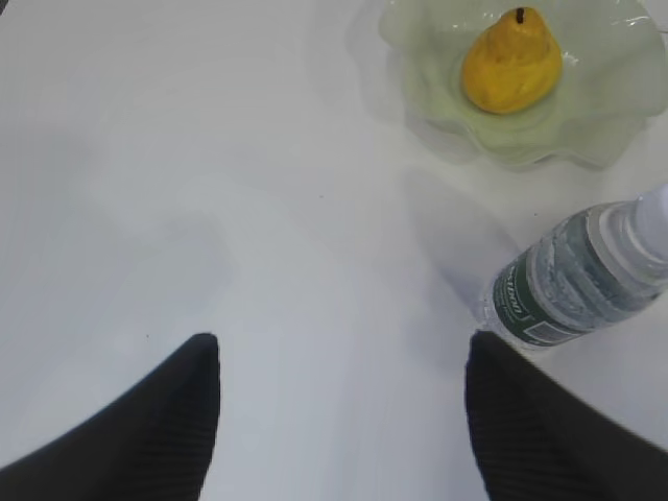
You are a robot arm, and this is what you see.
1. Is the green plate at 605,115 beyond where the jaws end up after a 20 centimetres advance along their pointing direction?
Yes
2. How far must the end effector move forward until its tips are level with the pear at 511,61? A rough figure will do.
0.29 metres from the fingertips.
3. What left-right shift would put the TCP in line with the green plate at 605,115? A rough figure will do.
Probably 0.21 metres right.
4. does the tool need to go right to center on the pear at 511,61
Yes
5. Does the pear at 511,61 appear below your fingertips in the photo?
No.
